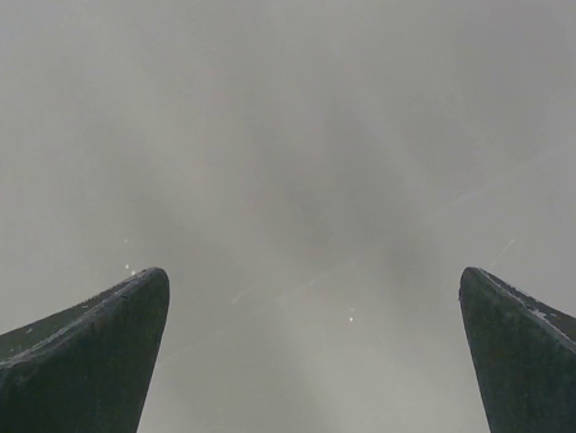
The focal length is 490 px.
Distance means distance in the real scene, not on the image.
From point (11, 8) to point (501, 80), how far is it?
0.964 ft

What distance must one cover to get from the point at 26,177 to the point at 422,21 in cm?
25.3

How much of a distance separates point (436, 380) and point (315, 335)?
0.071 meters

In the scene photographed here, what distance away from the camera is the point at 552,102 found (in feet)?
0.809

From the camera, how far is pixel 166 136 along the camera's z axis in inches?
11.56

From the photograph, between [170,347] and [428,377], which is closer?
[428,377]

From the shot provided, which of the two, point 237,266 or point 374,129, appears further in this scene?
point 237,266

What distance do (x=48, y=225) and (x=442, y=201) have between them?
23.7 cm

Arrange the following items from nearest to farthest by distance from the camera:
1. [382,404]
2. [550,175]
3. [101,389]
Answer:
[101,389]
[550,175]
[382,404]

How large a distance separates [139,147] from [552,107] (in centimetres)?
23.2

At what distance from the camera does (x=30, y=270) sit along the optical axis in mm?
317

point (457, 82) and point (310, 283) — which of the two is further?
point (310, 283)

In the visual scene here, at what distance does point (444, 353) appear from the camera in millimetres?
265

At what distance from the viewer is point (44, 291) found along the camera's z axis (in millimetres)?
316

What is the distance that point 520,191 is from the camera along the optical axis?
0.252 m

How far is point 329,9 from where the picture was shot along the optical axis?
0.884 feet

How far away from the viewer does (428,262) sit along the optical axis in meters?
0.265

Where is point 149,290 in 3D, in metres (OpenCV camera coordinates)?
(-0.038, 0.020, 0.139)

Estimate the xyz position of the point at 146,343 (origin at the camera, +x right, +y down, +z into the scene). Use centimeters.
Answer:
(-3.8, 3.4, 13.6)

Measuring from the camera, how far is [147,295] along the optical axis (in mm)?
136

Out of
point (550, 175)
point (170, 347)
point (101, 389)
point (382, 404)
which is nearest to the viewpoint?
point (101, 389)

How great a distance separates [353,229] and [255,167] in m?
0.066

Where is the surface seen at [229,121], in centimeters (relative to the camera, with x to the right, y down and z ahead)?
(-3.3, -5.5, 28.5)
